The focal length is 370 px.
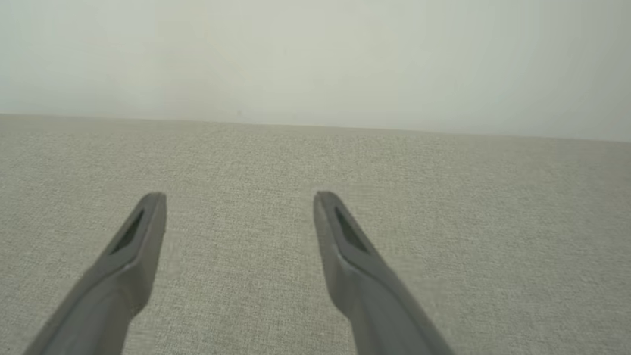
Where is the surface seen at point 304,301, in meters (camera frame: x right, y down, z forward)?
(-0.007, 0.075, 0.229)

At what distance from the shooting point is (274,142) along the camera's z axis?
37.7 centimetres

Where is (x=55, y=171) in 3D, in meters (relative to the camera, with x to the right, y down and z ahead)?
(-0.242, -0.005, 0.311)

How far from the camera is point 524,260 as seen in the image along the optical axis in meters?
0.27

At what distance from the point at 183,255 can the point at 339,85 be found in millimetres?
360

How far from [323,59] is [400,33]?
0.10 m

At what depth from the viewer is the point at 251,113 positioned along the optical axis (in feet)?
1.85

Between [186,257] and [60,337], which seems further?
[186,257]

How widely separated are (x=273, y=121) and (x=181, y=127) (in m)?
0.19

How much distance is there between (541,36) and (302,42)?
28.4 centimetres

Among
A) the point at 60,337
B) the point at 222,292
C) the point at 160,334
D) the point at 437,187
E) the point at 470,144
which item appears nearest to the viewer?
the point at 60,337

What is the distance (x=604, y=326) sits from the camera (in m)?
0.24

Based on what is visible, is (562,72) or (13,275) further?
(562,72)

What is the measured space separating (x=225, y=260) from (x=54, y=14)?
1.636 ft

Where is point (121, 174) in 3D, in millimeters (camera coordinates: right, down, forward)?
(-174, -2, 312)

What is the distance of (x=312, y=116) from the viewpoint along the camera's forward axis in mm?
563

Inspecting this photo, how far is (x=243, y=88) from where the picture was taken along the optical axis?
0.54 m

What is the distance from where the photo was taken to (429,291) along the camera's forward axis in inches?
9.58

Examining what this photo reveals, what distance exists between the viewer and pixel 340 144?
37.7 cm

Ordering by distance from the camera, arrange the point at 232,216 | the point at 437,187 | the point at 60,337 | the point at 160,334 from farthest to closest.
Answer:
the point at 437,187 > the point at 232,216 > the point at 160,334 > the point at 60,337

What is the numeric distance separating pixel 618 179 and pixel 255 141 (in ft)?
1.06

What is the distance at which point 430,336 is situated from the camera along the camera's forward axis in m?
0.07

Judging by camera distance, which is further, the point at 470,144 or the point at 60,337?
the point at 470,144
